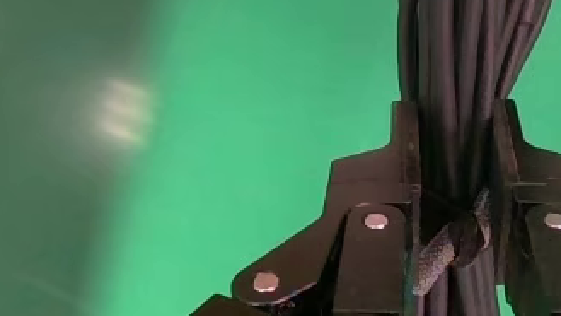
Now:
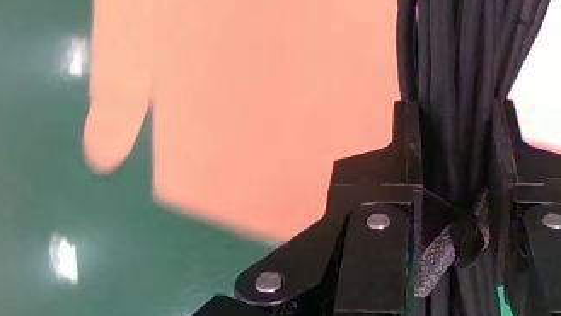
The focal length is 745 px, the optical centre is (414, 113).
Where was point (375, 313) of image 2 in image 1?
on the gripper
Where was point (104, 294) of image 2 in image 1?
out of view
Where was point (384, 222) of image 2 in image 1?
on the gripper
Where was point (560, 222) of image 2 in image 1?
on the gripper
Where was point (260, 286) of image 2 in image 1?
on the gripper
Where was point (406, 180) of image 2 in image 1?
on the gripper
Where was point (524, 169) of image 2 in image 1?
on the gripper
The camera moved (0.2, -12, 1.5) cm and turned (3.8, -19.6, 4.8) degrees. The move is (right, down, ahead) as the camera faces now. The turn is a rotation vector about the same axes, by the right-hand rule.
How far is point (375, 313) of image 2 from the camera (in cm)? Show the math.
In image 1: it moves with the camera, so can't triangulate
Estimated depth ≈ 9.9 cm
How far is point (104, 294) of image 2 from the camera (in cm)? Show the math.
In image 1: out of view, so can't triangulate
Estimated depth ≈ 54.3 cm
